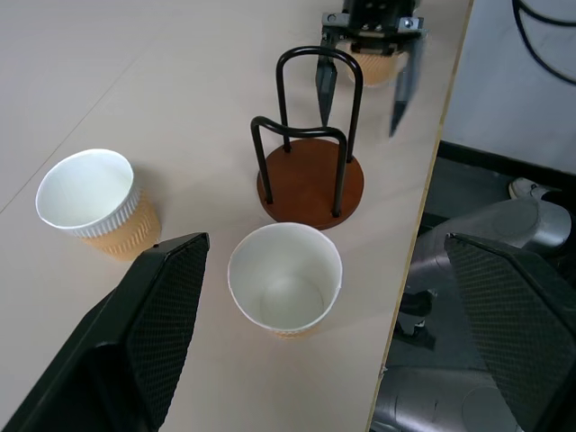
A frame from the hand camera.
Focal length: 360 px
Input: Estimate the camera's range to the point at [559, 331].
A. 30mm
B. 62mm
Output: B
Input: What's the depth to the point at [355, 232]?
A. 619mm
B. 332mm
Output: B
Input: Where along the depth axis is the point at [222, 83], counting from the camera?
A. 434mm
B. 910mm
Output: A
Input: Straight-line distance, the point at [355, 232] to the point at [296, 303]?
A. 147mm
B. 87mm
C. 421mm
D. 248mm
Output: B
